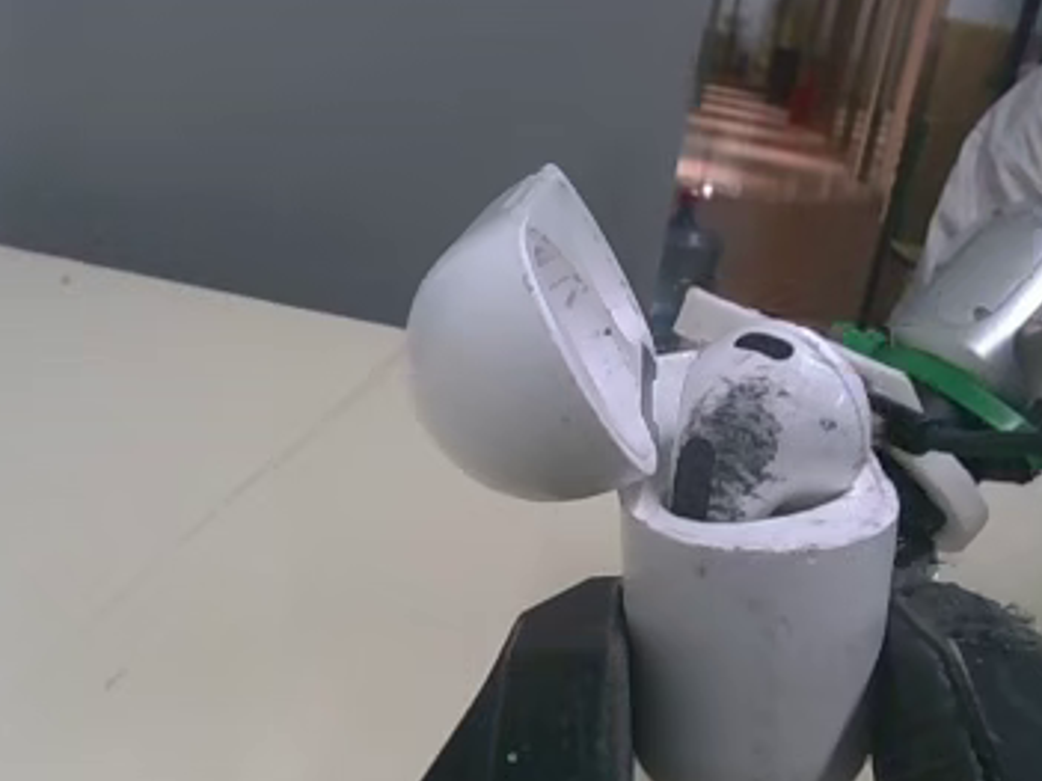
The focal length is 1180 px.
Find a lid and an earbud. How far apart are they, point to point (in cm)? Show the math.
Lid: at (529, 345), depth: about 8.1 cm
Earbud: at (776, 411), depth: about 8.2 cm
Difference in the image plane: about 1.8 cm
Depth difference = 8.2 - 8.1 = 0.1 cm
Straight-line distance = sqrt(difference in the image plane^2 + depth difference^2) = sqrt(1.8^2 + 0.1^2) = 1.8 cm
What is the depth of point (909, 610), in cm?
8.4
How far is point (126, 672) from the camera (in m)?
0.33
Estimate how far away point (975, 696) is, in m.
0.07
